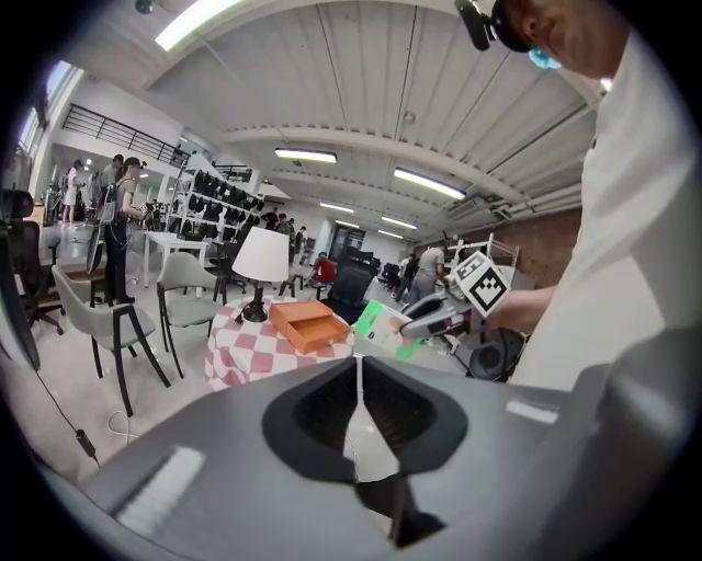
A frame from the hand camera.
The container at pixel (312, 325) and the package at pixel (385, 325): which is further from the camera?
=> The container.
Which one is deeper in the image, the surface at (449, 175) or the surface at (434, 163)?
=> The surface at (449, 175).
How much distance separates the camera from the surface at (351, 140)? A rough figure will do.
=> 7 feet.
Not the pixel distance, the real one: how far is the surface at (244, 212) from the container at pixel (312, 325)? A rough figure will do.
=> 12 feet.
